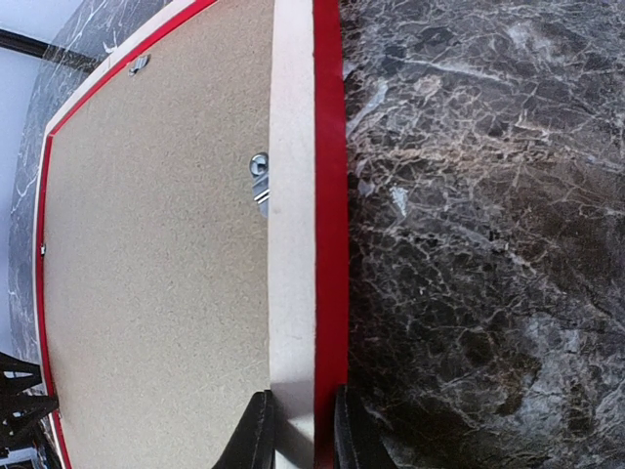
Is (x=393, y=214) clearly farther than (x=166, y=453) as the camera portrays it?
No

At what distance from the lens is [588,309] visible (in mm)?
63

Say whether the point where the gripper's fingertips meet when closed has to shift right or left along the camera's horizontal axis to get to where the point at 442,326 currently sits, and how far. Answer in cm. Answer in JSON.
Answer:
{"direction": "right", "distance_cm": 3.8}

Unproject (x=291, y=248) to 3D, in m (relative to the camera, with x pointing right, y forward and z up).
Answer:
(-0.003, 0.089, -0.004)

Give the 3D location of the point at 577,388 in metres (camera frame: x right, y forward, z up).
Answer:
(0.074, 0.062, -0.041)

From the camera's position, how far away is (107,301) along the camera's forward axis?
0.17m

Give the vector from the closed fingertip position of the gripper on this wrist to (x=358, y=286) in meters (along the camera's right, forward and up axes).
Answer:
(0.016, 0.007, 0.036)

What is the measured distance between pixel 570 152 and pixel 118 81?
240 mm

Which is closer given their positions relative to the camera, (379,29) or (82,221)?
(379,29)

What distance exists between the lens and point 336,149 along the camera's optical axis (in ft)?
0.32

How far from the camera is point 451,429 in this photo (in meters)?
0.08

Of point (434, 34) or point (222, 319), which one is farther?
point (222, 319)

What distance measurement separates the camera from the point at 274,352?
0.09 metres

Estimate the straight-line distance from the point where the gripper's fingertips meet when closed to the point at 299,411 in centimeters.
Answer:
0.9

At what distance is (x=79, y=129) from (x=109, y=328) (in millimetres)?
163

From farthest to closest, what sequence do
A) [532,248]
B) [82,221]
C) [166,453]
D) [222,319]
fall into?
[82,221] > [166,453] > [222,319] > [532,248]

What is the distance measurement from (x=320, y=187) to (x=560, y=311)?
0.07 meters

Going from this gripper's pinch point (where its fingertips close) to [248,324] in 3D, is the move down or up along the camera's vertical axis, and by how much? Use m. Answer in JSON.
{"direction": "up", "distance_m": 0.022}

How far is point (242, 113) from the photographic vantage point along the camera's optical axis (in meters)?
0.12

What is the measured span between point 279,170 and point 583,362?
0.10 m

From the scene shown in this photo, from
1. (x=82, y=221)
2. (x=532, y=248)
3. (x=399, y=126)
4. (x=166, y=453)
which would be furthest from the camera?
(x=82, y=221)

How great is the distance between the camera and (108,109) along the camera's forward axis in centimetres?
18.5

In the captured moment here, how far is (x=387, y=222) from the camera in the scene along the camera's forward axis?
3.80 inches

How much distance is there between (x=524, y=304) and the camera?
0.07 metres

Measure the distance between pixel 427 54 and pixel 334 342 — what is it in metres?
0.09

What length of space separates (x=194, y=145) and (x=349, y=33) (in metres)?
0.07

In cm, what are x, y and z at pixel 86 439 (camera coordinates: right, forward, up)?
(-18.4, 20.5, -17.3)
